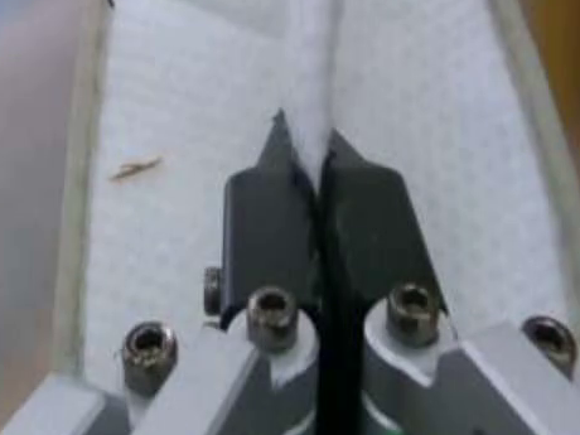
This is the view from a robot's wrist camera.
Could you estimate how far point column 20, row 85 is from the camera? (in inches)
Somewhere near 76 inches.
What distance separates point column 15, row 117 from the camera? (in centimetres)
Maybe 171 centimetres.
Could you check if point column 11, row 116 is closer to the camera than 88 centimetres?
no
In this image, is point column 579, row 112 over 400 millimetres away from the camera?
yes
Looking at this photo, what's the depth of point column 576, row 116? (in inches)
Its depth is about 32 inches.
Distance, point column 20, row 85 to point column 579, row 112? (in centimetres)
About 172 centimetres.
